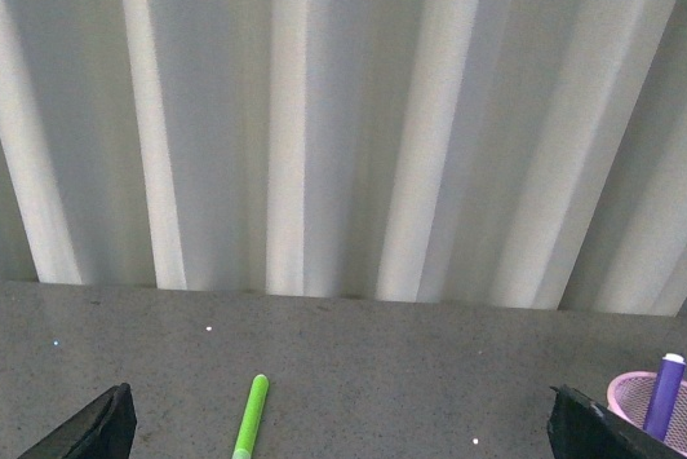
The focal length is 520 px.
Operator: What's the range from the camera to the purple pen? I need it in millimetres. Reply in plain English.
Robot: 400 mm or so.
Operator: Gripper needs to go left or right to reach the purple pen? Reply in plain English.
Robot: The answer is right.
